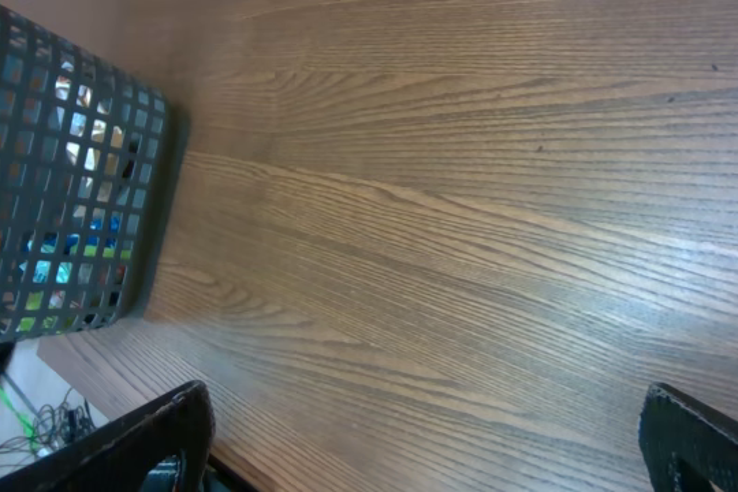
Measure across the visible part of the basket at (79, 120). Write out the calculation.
Real size ≈ 35.9 cm
Opposite edges: (80, 49), (80, 330)
Apparent size = 330 − 49 = 281 px
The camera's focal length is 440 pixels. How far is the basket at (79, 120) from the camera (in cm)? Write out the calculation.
Distance from the camera = focal length × real size / apparent size = 440 × 35.9 / 281 = 56.2 cm
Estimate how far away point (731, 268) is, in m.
0.31
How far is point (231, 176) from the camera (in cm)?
60.2
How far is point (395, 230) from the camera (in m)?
0.45
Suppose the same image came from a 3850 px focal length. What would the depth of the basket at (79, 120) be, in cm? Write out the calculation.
Distance from the camera = focal length × real size / apparent size = 3850 × 35.9 / 281 = 491.9 cm
